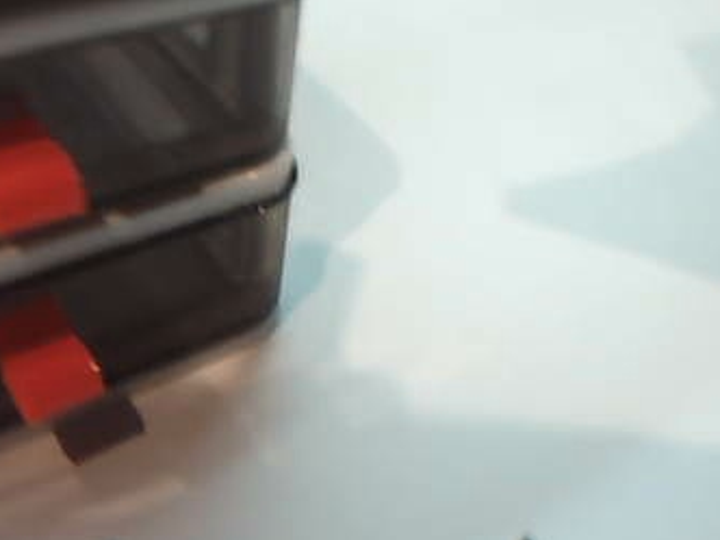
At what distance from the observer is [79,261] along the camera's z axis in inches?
7.75

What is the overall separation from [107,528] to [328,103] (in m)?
0.171

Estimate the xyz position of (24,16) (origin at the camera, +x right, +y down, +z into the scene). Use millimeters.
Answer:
(-53, -40, 157)

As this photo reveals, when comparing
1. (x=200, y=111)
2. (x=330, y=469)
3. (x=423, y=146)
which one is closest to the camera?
(x=200, y=111)

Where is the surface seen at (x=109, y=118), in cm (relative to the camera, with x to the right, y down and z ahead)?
(-4.7, -2.8, 18.5)

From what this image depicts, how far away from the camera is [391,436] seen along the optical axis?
0.232m

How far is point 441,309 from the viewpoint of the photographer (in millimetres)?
265

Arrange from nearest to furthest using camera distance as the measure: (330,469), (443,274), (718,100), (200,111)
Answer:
(200,111) → (330,469) → (443,274) → (718,100)

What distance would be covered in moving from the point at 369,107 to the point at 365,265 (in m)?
0.081

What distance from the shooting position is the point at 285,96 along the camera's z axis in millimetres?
209

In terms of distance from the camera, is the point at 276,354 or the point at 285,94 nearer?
the point at 285,94

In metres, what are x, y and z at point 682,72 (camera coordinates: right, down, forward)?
(0.125, -0.077, 0.373)

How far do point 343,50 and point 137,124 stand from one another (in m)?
0.182

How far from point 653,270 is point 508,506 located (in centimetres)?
9.8

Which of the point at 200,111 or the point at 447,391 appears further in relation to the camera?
the point at 447,391

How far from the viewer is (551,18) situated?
0.397 metres

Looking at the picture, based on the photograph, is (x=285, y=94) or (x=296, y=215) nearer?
(x=285, y=94)

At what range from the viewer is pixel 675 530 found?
0.219 meters

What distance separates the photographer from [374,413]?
0.237 metres

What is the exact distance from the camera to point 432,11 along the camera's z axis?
1.281 ft

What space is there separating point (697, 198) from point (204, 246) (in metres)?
0.173

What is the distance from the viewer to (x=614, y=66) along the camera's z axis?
37.2 centimetres

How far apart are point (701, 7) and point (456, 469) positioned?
280 mm
